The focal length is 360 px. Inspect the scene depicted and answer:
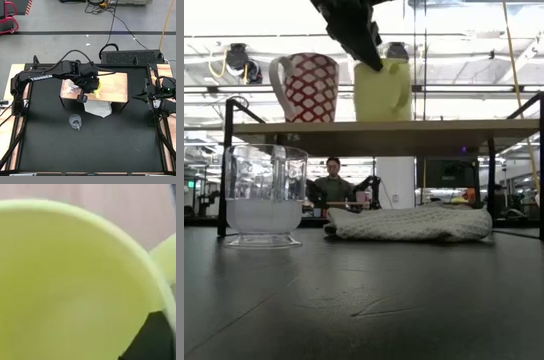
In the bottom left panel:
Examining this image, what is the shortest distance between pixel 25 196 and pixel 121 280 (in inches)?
3.97

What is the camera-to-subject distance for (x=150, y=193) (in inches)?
7.33

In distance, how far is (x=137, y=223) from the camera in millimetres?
185

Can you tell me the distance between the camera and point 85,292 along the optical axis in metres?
0.132

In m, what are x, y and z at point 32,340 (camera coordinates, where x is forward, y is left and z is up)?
(0.138, 0.020, -0.025)

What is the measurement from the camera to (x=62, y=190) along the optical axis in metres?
0.197

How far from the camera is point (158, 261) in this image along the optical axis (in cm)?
10.7

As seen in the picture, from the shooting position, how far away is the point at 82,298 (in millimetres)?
134

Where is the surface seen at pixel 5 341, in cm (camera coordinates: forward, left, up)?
(13.6, 2.9, -2.5)

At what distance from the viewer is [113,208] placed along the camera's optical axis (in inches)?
7.45

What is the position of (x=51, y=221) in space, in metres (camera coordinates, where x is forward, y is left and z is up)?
(0.105, 0.010, 0.014)

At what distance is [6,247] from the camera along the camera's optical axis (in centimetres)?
11.5

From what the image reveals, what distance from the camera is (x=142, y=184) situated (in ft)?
0.616
